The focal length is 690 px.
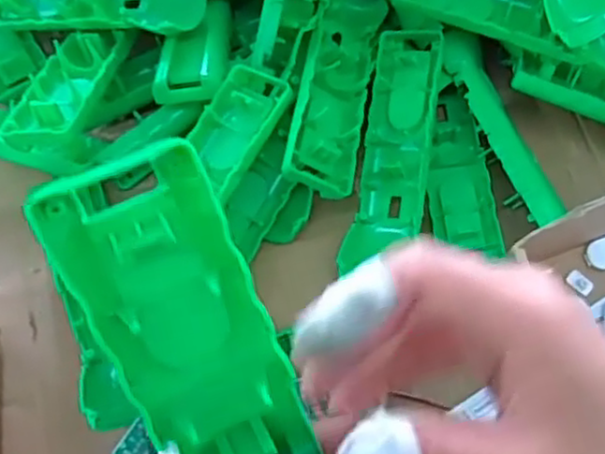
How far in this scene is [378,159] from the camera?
1.438 ft

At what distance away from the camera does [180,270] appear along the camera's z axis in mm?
199

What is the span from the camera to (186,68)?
17.20 inches

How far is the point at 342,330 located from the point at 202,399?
0.04 metres

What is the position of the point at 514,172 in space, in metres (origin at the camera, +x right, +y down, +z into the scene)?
(0.131, -0.033, 0.410)

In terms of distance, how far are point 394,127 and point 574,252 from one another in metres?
0.14

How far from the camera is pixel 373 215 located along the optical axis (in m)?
0.43

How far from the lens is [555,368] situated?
0.614ft

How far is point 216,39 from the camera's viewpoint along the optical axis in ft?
1.50

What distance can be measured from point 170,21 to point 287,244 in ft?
0.51

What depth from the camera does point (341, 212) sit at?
0.46 meters

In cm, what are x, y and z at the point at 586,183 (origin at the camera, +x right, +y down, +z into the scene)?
(19.1, -2.9, 44.1)

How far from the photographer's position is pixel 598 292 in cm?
41.1

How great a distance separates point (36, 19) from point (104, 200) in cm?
13.8

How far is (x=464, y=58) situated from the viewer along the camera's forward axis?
43.6cm

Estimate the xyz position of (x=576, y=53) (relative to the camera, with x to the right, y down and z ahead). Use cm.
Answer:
(16.6, -10.5, 39.7)
